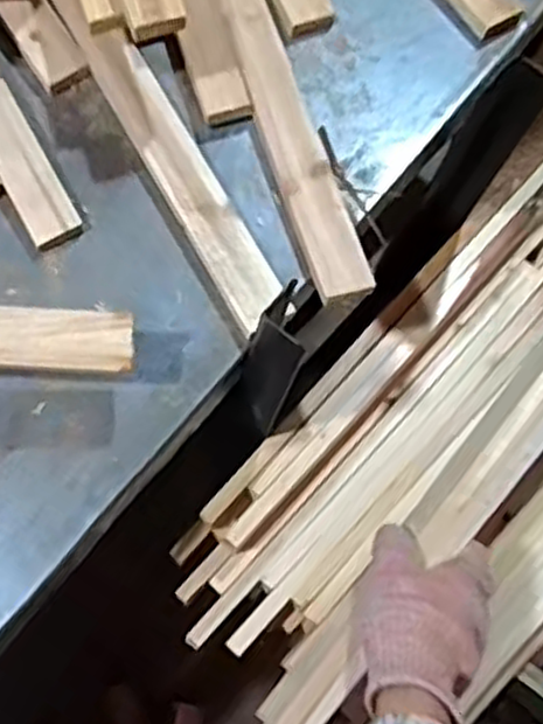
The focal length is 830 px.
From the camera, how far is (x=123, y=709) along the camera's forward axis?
3.738 feet

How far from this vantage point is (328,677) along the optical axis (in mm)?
571

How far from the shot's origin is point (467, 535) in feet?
2.02

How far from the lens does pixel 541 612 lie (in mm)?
749

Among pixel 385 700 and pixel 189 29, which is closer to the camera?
pixel 385 700

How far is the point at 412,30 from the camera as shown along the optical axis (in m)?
0.73

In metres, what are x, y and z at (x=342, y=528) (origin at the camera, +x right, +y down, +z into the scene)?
(0.064, 0.152, 0.754)

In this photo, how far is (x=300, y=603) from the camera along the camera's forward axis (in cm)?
73.0

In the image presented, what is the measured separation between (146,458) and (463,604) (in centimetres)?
24.3

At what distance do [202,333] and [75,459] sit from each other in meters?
0.13

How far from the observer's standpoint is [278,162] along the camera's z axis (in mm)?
662

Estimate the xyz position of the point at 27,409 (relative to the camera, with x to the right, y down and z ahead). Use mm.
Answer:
(-181, 36, 603)

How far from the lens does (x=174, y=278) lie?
644 mm

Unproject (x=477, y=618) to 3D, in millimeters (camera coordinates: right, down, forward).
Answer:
(141, 178, 579)

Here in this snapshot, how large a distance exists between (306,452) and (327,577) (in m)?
0.12

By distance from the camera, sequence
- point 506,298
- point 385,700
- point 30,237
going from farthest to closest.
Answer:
point 506,298, point 30,237, point 385,700

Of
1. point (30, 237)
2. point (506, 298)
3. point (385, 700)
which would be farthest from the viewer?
point (506, 298)

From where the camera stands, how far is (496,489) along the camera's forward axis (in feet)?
2.07

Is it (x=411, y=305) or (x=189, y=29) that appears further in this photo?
(x=411, y=305)

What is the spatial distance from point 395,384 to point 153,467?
283 millimetres

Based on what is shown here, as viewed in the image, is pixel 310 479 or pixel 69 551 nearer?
pixel 69 551

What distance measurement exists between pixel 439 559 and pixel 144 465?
22.4 centimetres

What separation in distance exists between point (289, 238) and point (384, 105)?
0.14 m
